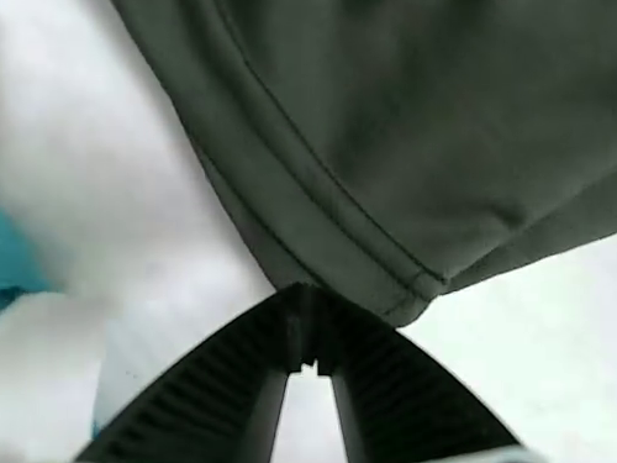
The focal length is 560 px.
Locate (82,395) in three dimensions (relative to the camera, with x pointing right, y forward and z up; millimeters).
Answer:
(-56, 143, -40)

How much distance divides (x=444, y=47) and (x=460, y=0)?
1.0cm

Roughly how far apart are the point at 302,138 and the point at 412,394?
0.066 m

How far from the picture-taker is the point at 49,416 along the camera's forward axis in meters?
0.138

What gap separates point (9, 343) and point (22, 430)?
0.022 m

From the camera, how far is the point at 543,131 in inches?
5.20

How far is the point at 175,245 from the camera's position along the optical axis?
0.484 ft

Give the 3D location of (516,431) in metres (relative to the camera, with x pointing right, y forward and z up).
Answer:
(0.070, 0.187, -0.068)

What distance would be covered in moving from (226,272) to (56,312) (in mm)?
42

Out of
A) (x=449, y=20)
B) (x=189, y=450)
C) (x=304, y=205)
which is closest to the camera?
(x=189, y=450)

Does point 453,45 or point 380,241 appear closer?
point 453,45

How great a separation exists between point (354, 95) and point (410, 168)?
0.023 meters

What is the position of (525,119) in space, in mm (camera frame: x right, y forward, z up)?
(52, 131, 27)

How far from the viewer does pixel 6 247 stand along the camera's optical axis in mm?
128

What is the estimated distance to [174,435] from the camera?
3.43 inches

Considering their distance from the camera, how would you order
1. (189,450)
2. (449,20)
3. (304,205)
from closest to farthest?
1. (189,450)
2. (449,20)
3. (304,205)

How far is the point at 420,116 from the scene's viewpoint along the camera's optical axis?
5.18 inches

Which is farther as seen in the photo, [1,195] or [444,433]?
[1,195]

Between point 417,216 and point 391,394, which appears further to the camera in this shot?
point 417,216

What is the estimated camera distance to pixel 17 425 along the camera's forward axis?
13.3cm

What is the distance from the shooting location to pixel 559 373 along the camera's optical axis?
0.174 m

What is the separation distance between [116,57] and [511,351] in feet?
0.445

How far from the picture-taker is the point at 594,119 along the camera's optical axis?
0.130m
